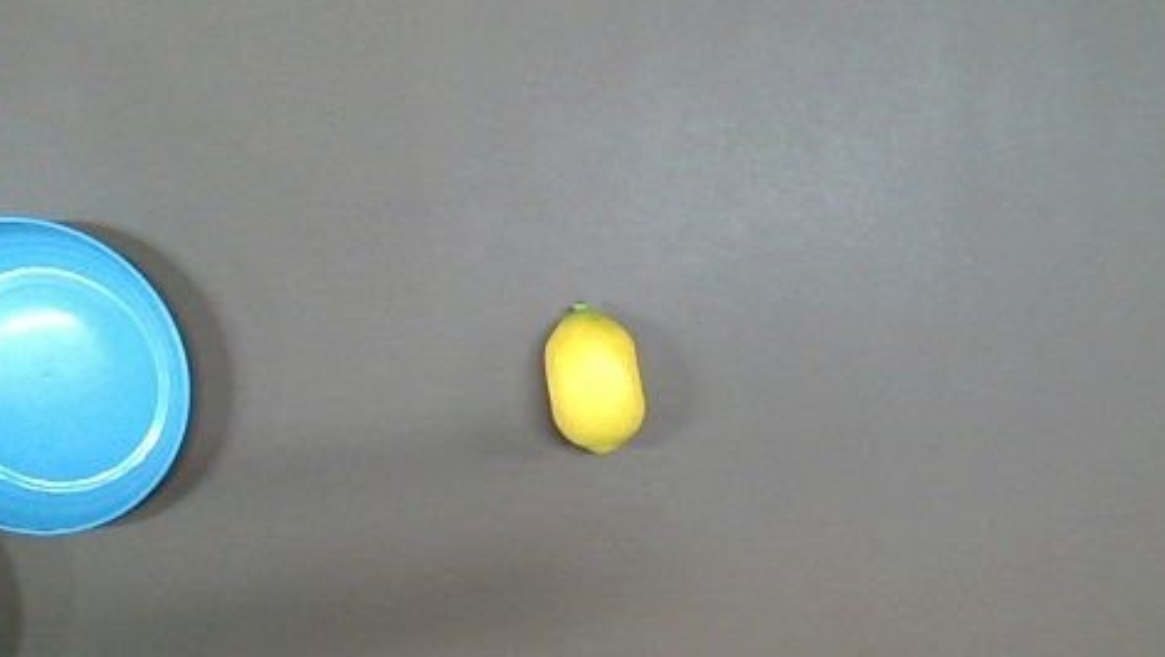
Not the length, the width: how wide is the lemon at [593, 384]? around 5.6cm
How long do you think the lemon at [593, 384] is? around 9.0cm
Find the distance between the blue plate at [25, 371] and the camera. around 60.4cm
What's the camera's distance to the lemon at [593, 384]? around 56.3cm
